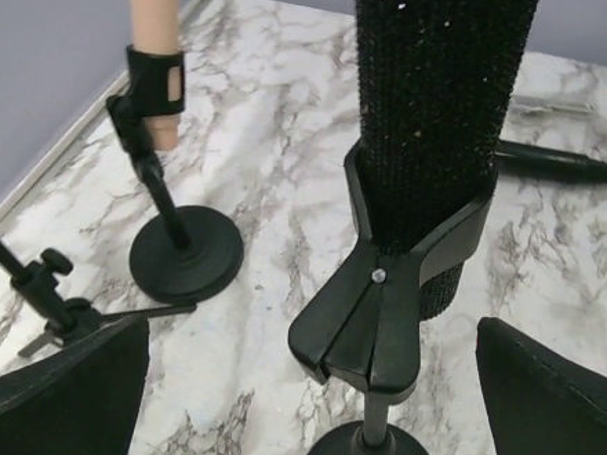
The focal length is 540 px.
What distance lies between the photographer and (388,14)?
10.8cm

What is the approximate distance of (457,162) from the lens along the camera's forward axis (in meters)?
0.135

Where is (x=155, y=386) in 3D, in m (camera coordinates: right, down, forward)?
(-0.128, 0.138, 0.468)

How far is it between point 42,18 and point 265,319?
0.418 metres

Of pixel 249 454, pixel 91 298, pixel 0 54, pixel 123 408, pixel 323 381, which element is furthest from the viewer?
pixel 0 54

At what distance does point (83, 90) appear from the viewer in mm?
704

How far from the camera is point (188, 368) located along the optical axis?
476 mm

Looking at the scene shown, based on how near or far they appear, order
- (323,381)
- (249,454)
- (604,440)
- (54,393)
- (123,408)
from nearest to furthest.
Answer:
(604,440)
(54,393)
(123,408)
(323,381)
(249,454)

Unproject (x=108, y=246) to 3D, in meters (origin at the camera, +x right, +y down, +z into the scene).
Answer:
(-0.200, 0.020, 0.567)

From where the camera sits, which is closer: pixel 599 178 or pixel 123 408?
pixel 123 408

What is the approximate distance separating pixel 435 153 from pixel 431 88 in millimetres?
20

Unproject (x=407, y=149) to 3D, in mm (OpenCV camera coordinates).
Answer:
(26, -19, 133)

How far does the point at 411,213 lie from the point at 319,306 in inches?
1.44

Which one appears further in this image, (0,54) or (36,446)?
(0,54)

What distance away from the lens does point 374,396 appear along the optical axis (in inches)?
5.52

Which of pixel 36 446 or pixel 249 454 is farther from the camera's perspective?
pixel 249 454

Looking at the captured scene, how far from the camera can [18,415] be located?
0.291 ft

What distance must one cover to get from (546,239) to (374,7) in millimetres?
482

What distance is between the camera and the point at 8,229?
1.946ft

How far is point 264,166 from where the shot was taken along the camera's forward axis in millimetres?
620

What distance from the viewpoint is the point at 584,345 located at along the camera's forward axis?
0.457 metres

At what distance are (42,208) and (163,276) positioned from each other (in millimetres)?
190
